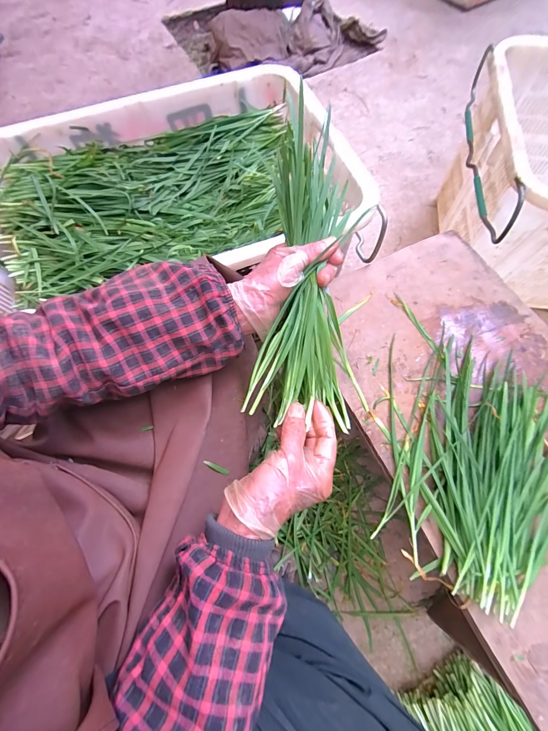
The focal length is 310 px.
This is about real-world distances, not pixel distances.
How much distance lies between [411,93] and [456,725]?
5.289 feet

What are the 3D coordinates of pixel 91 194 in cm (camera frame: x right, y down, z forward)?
(-33.4, -31.3, 57.0)

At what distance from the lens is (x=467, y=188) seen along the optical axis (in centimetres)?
71.5

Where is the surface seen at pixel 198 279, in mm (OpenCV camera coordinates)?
(-78, -89, 323)

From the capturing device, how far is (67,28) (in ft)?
4.127

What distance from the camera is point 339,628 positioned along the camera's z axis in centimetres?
43.1

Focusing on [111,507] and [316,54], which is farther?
[316,54]

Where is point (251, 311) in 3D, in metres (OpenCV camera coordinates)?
(-0.025, -0.059, 0.344)

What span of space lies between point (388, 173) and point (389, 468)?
94.1 centimetres

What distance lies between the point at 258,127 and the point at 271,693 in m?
0.887

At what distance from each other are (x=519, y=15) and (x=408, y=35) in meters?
0.426

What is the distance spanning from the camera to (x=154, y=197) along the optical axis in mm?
612

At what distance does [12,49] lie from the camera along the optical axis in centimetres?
121.0

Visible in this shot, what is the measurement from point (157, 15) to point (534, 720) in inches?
86.68

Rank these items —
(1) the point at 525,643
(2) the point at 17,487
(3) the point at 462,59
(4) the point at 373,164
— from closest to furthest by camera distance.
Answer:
1. (2) the point at 17,487
2. (1) the point at 525,643
3. (4) the point at 373,164
4. (3) the point at 462,59

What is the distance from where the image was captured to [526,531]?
38.4 cm

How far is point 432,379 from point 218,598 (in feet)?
1.329

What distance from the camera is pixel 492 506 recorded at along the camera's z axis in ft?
1.242

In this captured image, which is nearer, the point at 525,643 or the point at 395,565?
the point at 525,643

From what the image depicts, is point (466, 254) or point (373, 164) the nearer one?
point (466, 254)

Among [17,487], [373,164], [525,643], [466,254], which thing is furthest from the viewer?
[373,164]

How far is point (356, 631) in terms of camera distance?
0.580 m

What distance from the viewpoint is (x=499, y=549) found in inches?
14.14
